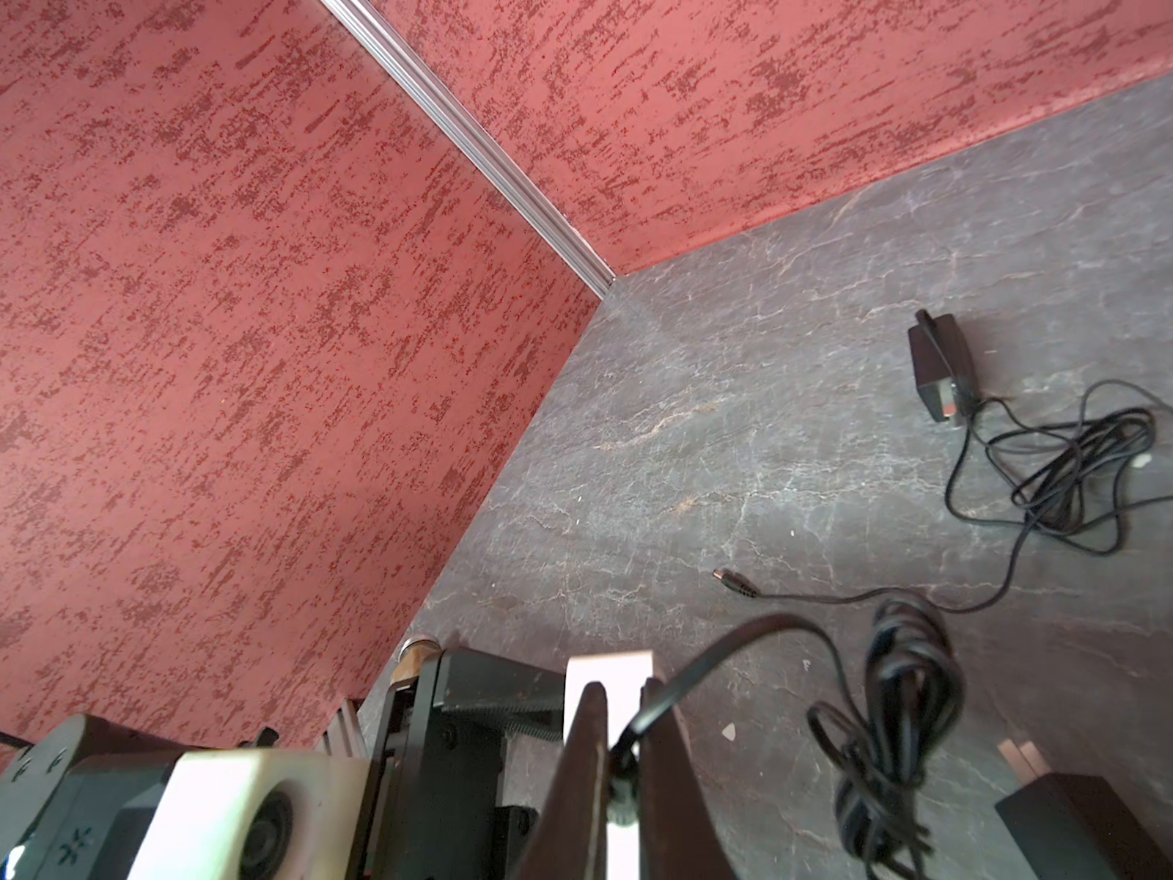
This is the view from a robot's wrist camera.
<question>In a horizontally mirrored copy of this shot, the round black port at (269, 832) sits on which side of the black adapter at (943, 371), right or left?</question>
<answer>Right.</answer>
<question>Assuming the lens faces south, is the black adapter west or east of the round black port?</question>
<answer>West.</answer>
<question>Suppose one were moved onto the camera's line of sight to the other, both keeping their distances. Which of the round black port or the black adapter would do the blocking?</question>
<answer>The round black port.</answer>
<question>If the camera moved only as far as the round black port is away, would it still fall short of the black adapter?</question>
<answer>Yes.</answer>
